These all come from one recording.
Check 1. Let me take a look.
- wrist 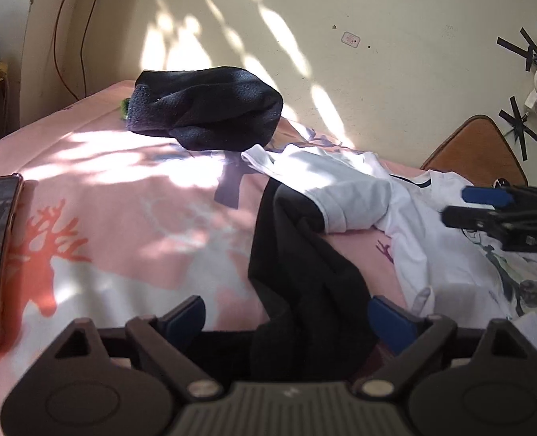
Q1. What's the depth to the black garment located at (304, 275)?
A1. 0.191 metres or so.

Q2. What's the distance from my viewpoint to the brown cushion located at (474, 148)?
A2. Looks like 0.565 metres.

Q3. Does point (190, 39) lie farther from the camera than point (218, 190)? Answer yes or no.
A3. Yes

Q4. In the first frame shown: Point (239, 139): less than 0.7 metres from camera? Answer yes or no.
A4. Yes

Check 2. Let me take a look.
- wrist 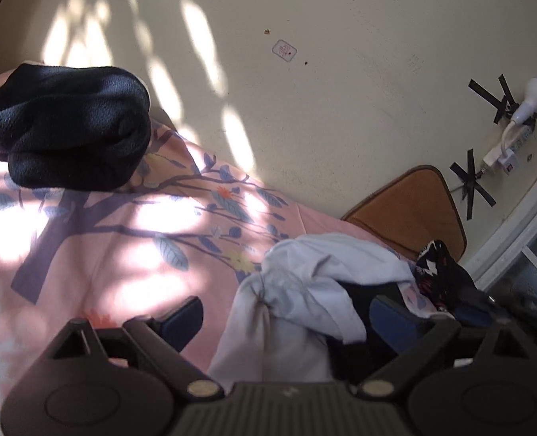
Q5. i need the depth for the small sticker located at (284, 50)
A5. Looks like 0.392 metres.

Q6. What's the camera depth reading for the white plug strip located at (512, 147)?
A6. I'd say 0.472 metres.

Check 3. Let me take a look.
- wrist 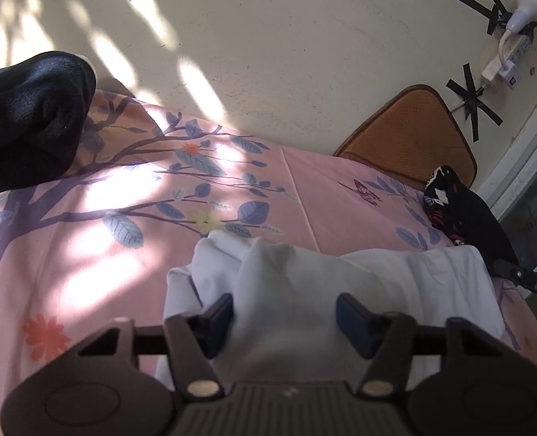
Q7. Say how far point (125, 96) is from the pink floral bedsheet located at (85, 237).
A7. Best guess: 0.263 metres.

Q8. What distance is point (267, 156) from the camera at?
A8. 0.423 metres.

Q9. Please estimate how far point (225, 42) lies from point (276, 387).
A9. Roughly 0.414 metres in a straight line.

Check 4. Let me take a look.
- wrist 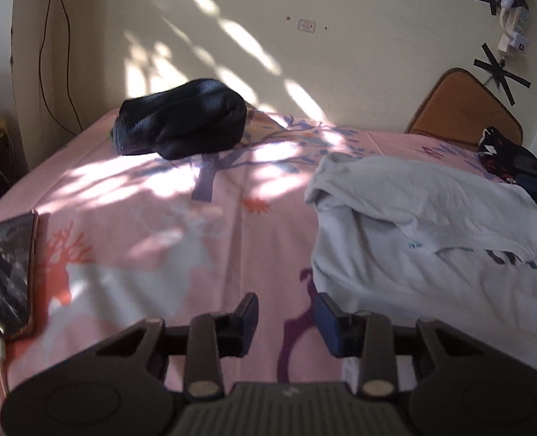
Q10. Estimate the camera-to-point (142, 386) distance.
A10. Point (142, 386) sits about 0.056 metres away.

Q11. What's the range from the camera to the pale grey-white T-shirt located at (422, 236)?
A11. I'd estimate 0.269 metres.

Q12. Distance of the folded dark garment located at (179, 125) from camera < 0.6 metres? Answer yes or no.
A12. Yes

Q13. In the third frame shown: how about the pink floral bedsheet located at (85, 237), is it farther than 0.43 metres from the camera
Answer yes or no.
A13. No

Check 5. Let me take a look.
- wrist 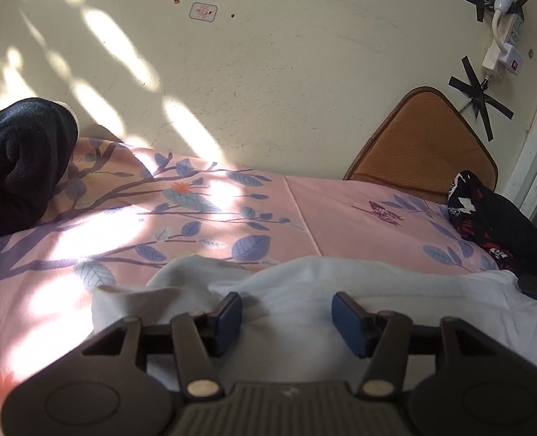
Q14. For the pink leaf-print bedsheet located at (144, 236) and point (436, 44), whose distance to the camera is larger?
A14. Point (436, 44) is deeper.

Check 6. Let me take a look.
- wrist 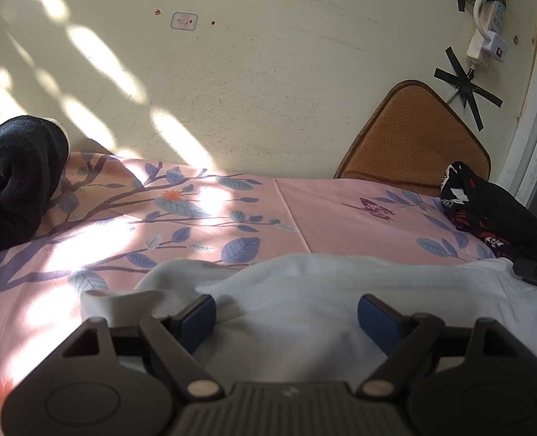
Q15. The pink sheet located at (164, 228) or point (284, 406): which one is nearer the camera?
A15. Point (284, 406) is nearer the lens.

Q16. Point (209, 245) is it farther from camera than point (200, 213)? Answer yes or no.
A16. No

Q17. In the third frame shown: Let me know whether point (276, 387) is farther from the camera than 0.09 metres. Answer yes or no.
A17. No

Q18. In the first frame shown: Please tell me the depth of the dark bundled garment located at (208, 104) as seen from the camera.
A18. 0.326 metres.

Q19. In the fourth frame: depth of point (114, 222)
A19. About 0.268 metres from the camera.

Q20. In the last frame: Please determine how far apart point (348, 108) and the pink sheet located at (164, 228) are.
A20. Looks like 0.325 metres.

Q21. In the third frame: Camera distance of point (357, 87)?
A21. The camera is 0.434 metres from point (357, 87).

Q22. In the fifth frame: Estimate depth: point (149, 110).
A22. That's 0.361 metres.

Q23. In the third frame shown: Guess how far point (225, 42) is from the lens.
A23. It's about 0.357 metres away.

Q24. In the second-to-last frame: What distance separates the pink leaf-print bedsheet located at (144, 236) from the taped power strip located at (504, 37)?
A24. approx 0.624 metres

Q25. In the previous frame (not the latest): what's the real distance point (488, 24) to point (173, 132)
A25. It's about 0.592 metres.

